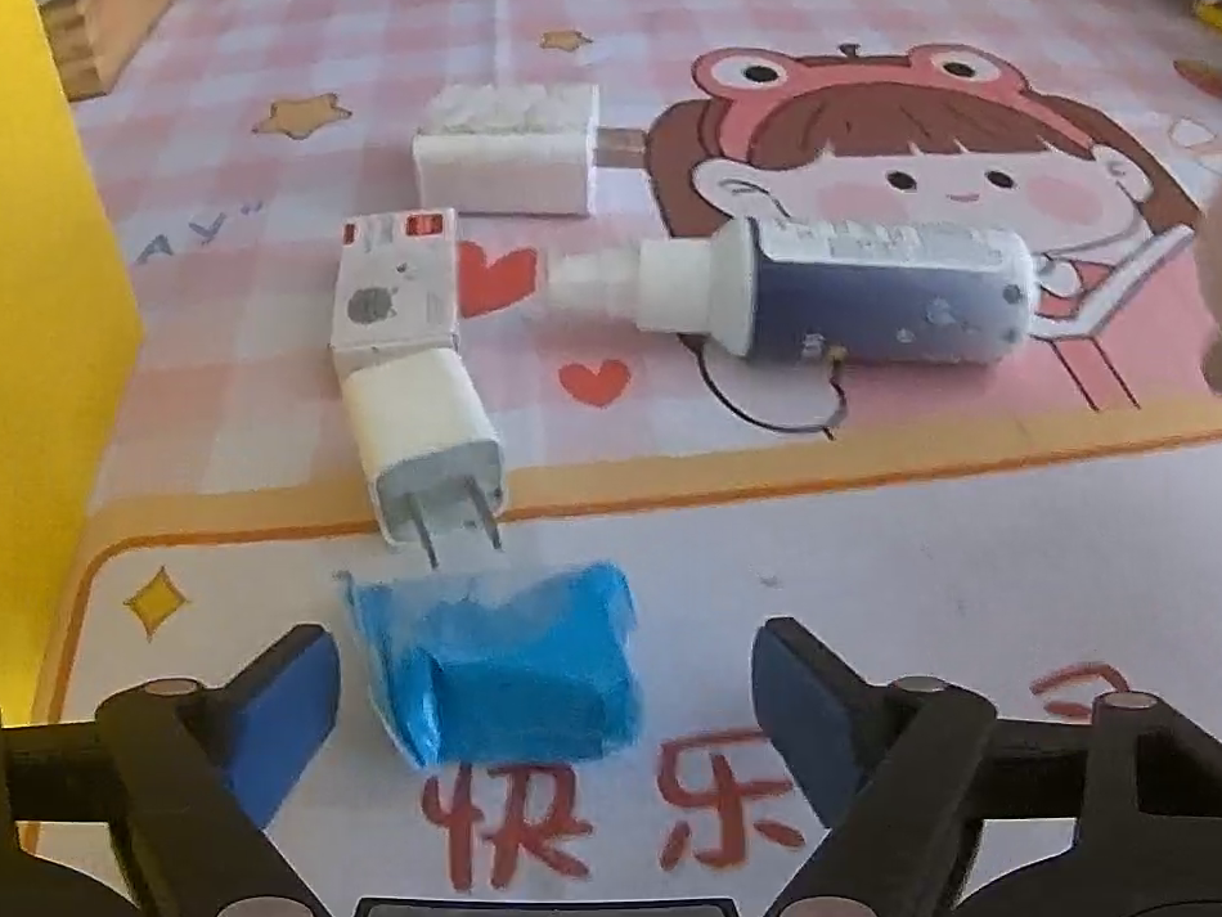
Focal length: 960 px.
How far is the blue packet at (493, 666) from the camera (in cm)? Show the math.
Real size ~ 4.1 cm
Edges: (374, 673), (627, 660)
Size in the image = sqrt((627 - 374)**2 + (673 - 660)**2) = 253 px
Depth = focal length * real size / size in the image = 960 * 4.1 / 253 = 15.6 cm
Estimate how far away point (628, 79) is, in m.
0.339
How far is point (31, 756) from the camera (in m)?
0.082
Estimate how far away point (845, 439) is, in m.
0.210
